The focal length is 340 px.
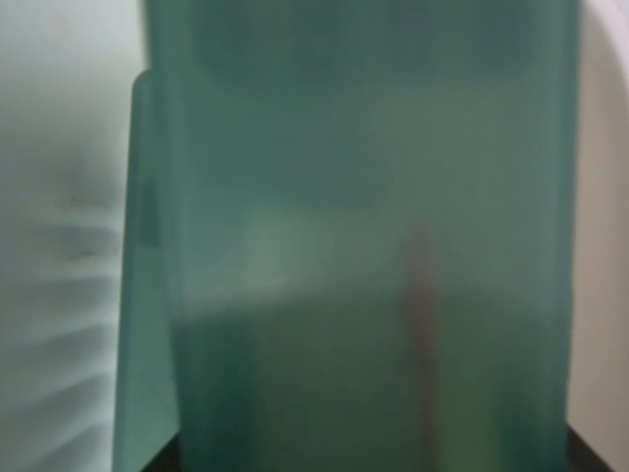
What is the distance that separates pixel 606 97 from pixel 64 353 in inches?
6.55

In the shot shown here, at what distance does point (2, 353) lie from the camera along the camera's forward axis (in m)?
0.107

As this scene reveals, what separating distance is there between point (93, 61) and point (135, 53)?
0.011 meters

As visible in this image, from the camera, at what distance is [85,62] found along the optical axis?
10.7cm

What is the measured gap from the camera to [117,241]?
0.135m

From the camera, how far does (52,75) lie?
0.104 m

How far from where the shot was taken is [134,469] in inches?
4.57

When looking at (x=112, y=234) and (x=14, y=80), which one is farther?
(x=112, y=234)

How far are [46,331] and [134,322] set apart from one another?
0.079 feet

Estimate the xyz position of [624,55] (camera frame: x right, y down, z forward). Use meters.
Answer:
(0.069, -0.038, 0.063)

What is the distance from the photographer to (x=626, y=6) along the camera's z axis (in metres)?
0.121

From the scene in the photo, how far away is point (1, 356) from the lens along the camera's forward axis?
0.107 metres

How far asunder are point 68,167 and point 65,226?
17 mm

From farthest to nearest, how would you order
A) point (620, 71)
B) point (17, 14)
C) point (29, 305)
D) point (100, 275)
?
point (100, 275) > point (29, 305) > point (17, 14) > point (620, 71)

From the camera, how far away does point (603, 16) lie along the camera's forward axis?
0.064 m

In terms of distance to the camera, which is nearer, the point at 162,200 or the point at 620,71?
the point at 620,71

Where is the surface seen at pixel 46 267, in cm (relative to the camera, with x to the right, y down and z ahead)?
(-7.5, 0.8, 11.5)
